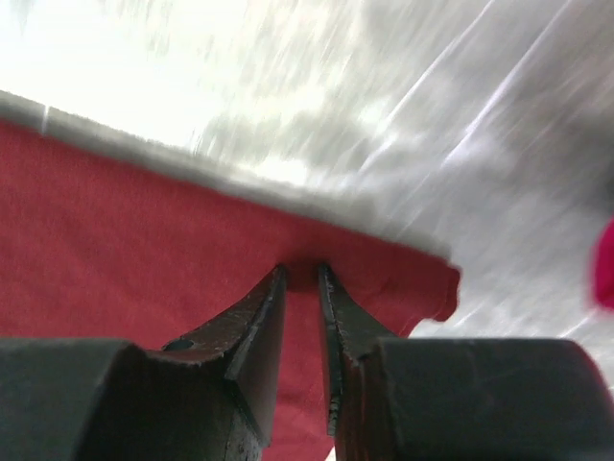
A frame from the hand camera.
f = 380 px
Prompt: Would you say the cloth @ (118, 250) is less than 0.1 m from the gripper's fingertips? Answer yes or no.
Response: yes

